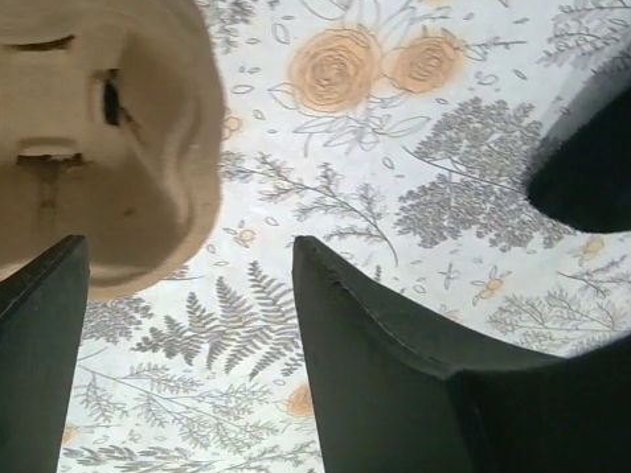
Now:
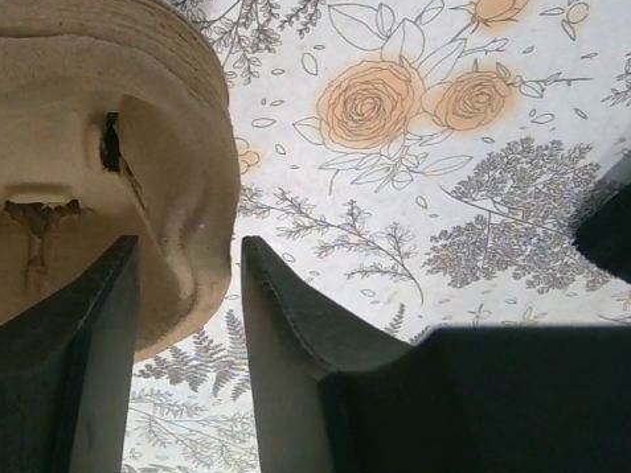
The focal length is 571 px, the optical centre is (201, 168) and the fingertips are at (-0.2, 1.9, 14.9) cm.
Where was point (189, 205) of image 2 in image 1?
[184, 127]
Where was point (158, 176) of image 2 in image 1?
[155, 110]
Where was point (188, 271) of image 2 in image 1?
[183, 194]
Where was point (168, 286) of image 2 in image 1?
[166, 211]
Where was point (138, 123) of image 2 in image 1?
[136, 70]
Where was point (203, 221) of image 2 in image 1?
[196, 141]
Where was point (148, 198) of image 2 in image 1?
[147, 133]
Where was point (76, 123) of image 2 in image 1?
[81, 79]
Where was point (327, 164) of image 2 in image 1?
[301, 128]
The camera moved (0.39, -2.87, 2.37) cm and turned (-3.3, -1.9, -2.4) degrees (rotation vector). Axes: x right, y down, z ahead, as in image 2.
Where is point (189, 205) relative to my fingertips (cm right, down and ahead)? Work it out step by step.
In image 1: (184, 127)
Lens distortion: small
With the camera's turn undone = (184, 127) rotated by (3.3, 1.9, 2.4) degrees = (205, 94)
Parallax in y = 94 - 205 = -111 px
Pixels from centre = 94 - 168 = -74 px
Depth = (focal length × move down - pixels from centre × move ahead) / parallax = (571 × (-2.87) - (-74) × 2.37) / (-111) = (-1638.77 - (-175.38)) / (-111) = -1463.39 / (-111) = 13.2 cm
Right of the camera = (x - centre x) × depth / focal length = (189 - 201) × 13.2 / 571 = -0.3 cm
Down from the camera = (y - centre y) × depth / focal length = (205 - 168) × 13.2 / 571 = 0.9 cm
From the fingertips = (right, down, depth) - fingertips = (-0.3, 0.9, 13.2) - (-0.2, 1.9, 14.9) = (-0.1, -1.0, -1.7) cm
If I closed now, would that point be between the fingertips? no
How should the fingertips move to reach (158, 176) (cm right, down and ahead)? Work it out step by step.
In image 1: (155, 110)
Lens distortion: small
With the camera's turn undone = (155, 110) rotated by (3.3, 1.9, 2.4) degrees = (177, 75)
Parallax in y = 75 - 176 = -101 px
Pixels from centre = 75 - 168 = -93 px
Depth = (focal length × move down - pixels from centre × move ahead) / parallax = (571 × (-2.87) - (-93) × 2.37) / (-101) = (-1638.77 - (-220.41)) / (-101) = -1418.36 / (-101) = 14.0 cm
Right of the camera = (x - centre x) × depth / focal length = (158 - 201) × 14.0 / 571 = -1.1 cm
Down from the camera = (y - centre y) × depth / focal length = (176 - 168) × 14.0 / 571 = 0.2 cm
From the fingertips = (right, down, depth) - fingertips = (-1.1, 0.2, 14.0) - (-0.2, 1.9, 14.9) = (-0.9, -1.7, -0.9) cm
If I closed now, would that point be between the fingertips? maybe
